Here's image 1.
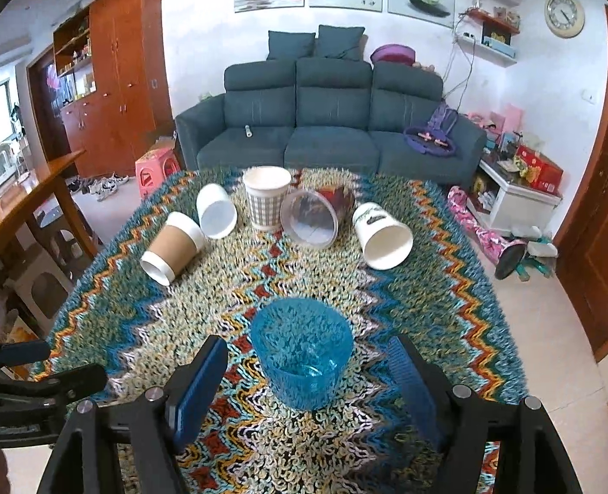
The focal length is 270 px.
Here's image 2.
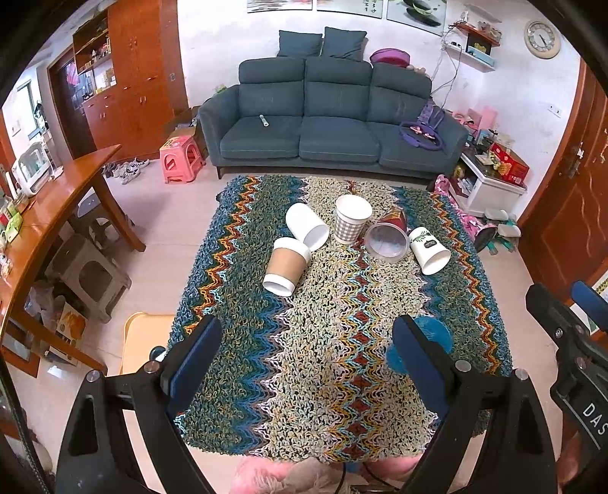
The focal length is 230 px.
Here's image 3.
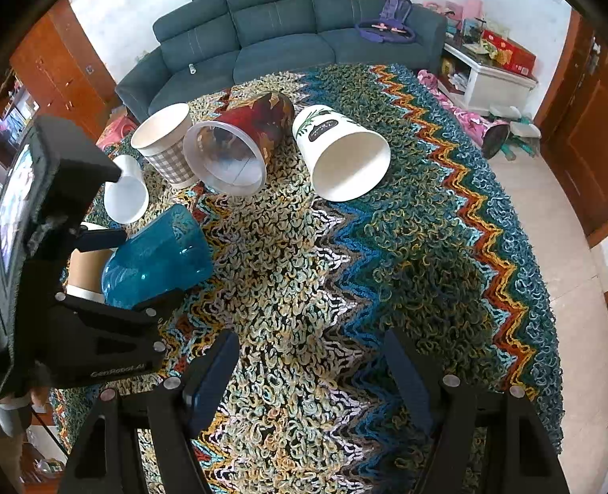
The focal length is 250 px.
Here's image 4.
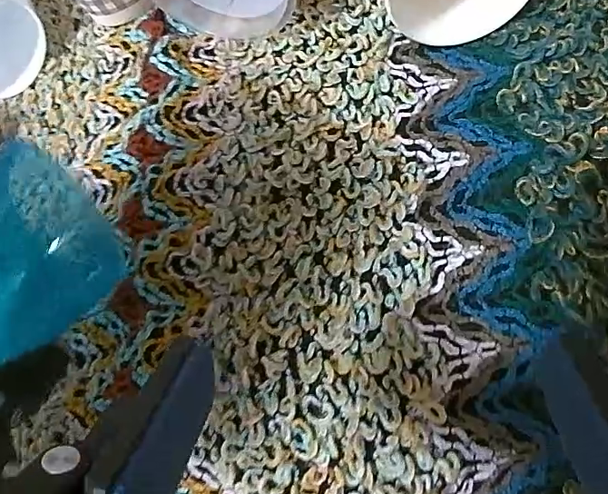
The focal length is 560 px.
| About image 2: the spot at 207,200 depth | 62.1 inches |
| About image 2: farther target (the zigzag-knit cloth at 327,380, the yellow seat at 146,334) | the yellow seat |
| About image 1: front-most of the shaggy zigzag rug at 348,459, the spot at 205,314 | the shaggy zigzag rug at 348,459 |
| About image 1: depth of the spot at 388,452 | 6.9 inches |
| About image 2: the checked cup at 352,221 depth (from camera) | 16.5 inches |
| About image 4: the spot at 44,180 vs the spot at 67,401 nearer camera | the spot at 44,180 |
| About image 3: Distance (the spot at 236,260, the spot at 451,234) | 7.4 inches |
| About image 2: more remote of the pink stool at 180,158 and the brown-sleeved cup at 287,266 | the pink stool |
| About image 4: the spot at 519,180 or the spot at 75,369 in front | the spot at 519,180 |
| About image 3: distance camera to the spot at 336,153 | 7.2 inches |
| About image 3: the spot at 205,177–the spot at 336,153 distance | 5.4 inches |
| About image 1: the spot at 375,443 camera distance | 7.2 inches |
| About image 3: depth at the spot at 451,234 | 7.3 inches |
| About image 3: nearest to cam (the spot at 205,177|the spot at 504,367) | the spot at 504,367 |
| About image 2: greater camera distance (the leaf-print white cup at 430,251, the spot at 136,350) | the spot at 136,350 |
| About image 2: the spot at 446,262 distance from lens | 16.7 inches |
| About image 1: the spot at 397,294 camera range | 12.7 inches |
